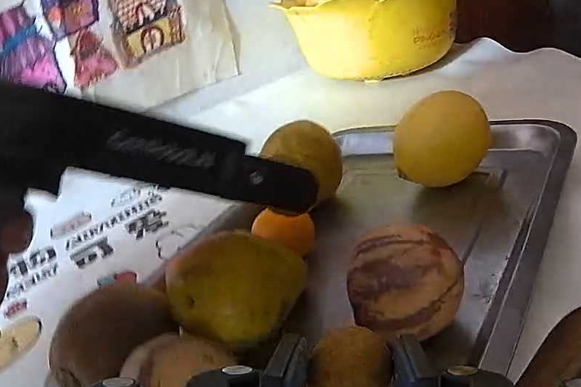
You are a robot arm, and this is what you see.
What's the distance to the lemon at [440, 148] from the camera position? About 30.4 centimeters.
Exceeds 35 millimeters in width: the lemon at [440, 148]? yes
